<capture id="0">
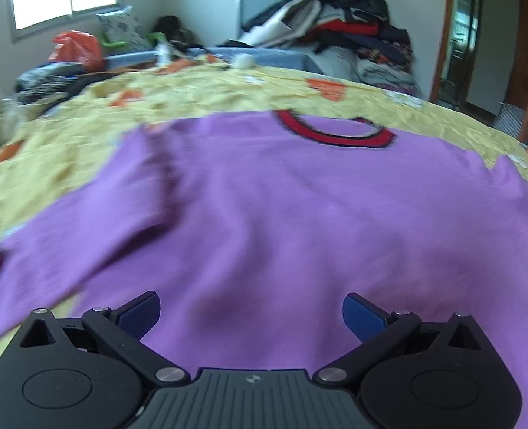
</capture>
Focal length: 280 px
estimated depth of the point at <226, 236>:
21.0 cm
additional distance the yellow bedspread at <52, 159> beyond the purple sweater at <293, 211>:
7.3 cm
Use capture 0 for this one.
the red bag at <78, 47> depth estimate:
98.8 cm
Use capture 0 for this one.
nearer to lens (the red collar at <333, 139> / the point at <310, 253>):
the point at <310, 253>
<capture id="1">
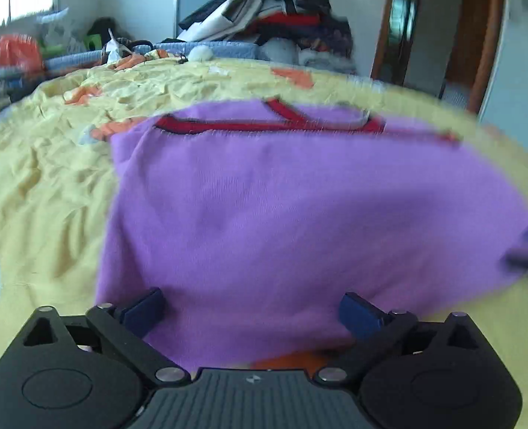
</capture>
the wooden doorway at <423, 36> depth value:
266.6 cm
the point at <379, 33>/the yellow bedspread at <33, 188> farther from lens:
the point at <379, 33>
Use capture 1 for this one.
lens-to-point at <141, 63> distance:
55.9 cm
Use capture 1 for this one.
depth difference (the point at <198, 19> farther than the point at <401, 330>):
149.0 cm
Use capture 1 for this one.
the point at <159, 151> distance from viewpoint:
23.3 cm
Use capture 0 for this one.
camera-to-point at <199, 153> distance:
29.9 cm
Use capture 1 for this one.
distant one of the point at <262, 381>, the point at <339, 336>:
the point at <339, 336>
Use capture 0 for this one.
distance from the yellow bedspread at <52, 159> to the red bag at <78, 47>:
122.7 cm
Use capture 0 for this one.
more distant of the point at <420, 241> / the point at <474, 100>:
the point at <474, 100>
